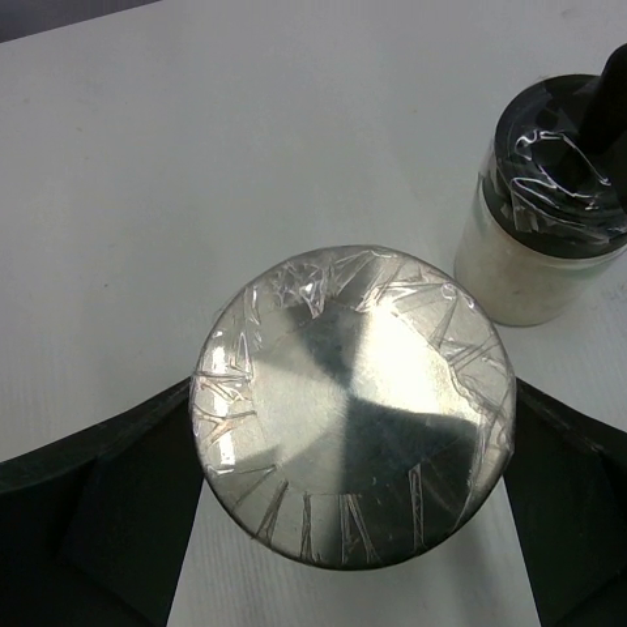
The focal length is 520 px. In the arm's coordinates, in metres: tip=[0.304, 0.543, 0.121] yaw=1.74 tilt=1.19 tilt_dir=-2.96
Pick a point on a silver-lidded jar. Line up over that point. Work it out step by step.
Silver-lidded jar: at (353, 405)
Spot straight below the gripper: (350, 383)
Gap right in the picture ≈ 0.003 m
Gap up in the picture ≈ -0.014 m
Picture right, in the arm's axes = (cos(yaw), sin(yaw)) = (cos(1.74), sin(1.74)) = (-0.168, 0.986)
Picture up, in the arm's axes = (-sin(yaw), cos(yaw)) = (-0.986, -0.168)
Move = gap right * picture right + gap up * picture up = 0.003 * (-0.168, 0.986) + (-0.014) * (-0.986, -0.168) = (0.013, 0.005) m
New position = tip + move = (0.304, 0.543) + (0.013, 0.005) = (0.317, 0.548) m
Length of the move = sqrt(0.013^2 + 0.005^2) = 0.014 m
Lined up before moving (within 0.02 m)? 0.014 < 0.02, so yes
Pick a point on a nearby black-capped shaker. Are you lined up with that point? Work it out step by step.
Nearby black-capped shaker: at (575, 195)
Spot straight below the gripper: (350, 383)
Gap right in the picture ≈ 0.071 m
Gap up in the picture ≈ 0.057 m
Picture right, in the arm's axes = (cos(yaw), sin(yaw)) = (cos(1.74), sin(1.74)) = (-0.168, 0.986)
Picture up, in the arm's axes = (-sin(yaw), cos(yaw)) = (-0.986, -0.168)
Move = gap right * picture right + gap up * picture up = 0.071 * (-0.168, 0.986) + 0.057 * (-0.986, -0.168) = (-0.068, 0.060) m
New position = tip + move = (0.304, 0.543) + (-0.068, 0.060) = (0.236, 0.603) m
Length of the move = sqrt((-0.068)^2 + 0.060^2) = 0.091 m
Lined up (within 0.02 m)? 0.091 >= 0.02, so no
